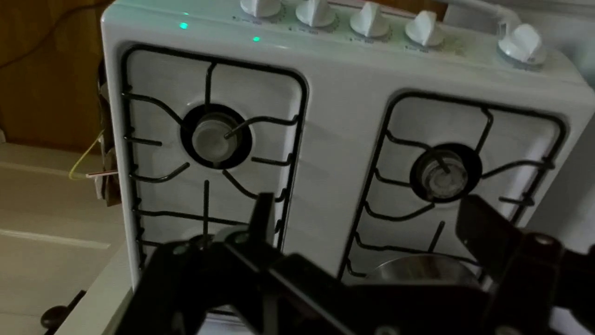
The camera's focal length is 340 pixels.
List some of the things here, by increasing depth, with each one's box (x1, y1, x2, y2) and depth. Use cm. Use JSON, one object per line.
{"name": "white gas stove", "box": [102, 0, 595, 282], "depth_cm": 43.9}
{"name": "metal pot", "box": [367, 254, 479, 287], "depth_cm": 51.3}

